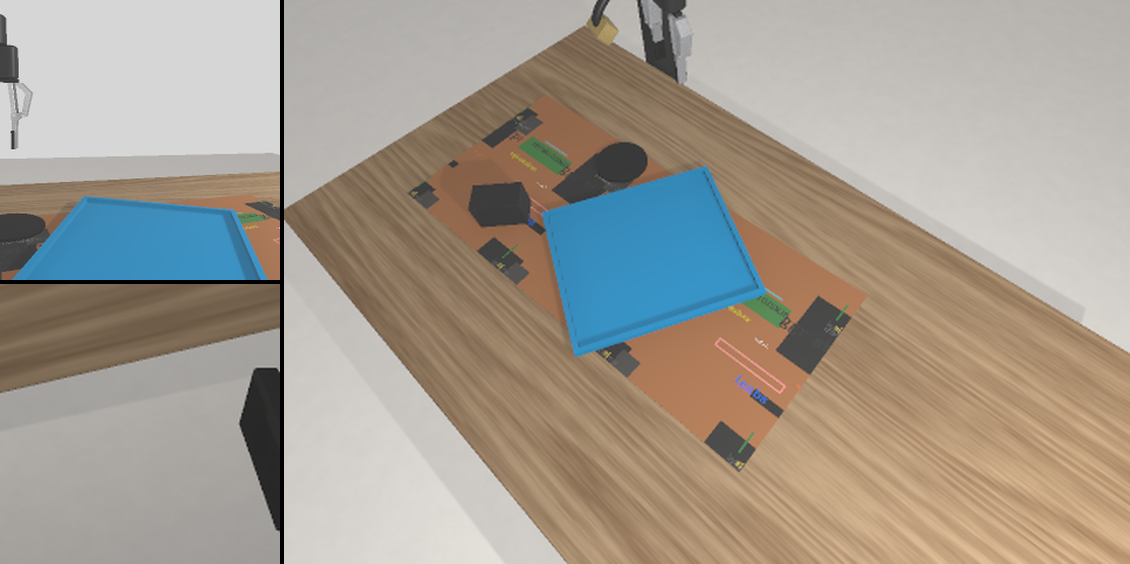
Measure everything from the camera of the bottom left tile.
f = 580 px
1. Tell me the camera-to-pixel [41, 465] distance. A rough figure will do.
Roughly 1.6 m.
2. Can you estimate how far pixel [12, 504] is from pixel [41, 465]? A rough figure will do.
Around 0.2 m.
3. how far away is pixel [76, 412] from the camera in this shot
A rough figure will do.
It's about 1.4 m away.
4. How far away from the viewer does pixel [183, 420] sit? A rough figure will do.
Depth: 1.5 m.
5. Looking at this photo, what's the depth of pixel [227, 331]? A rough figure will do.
Pixel [227, 331] sits about 0.2 m away.
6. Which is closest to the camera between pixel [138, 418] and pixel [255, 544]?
Pixel [138, 418] is in front.
